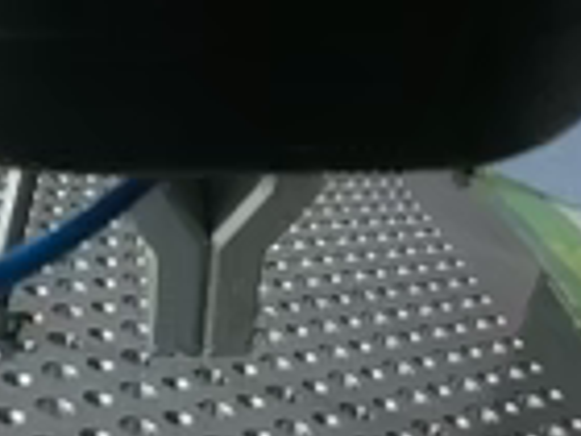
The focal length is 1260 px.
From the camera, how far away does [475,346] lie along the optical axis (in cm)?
42.3

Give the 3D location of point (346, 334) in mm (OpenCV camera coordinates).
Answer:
(17, 36, 395)

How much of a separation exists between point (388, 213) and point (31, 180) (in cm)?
27.9

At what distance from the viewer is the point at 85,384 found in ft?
0.990

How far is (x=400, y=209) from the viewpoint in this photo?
1.885ft

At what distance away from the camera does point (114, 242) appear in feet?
1.349

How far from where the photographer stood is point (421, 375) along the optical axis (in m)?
0.381

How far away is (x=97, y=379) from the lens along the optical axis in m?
0.306

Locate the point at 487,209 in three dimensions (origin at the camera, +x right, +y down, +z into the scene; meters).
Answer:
(0.093, -0.004, 0.629)

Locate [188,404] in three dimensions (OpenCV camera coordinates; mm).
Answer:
(-25, 46, 310)

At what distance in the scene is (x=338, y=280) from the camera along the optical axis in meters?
0.448

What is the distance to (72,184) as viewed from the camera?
459mm

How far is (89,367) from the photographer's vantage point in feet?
1.023
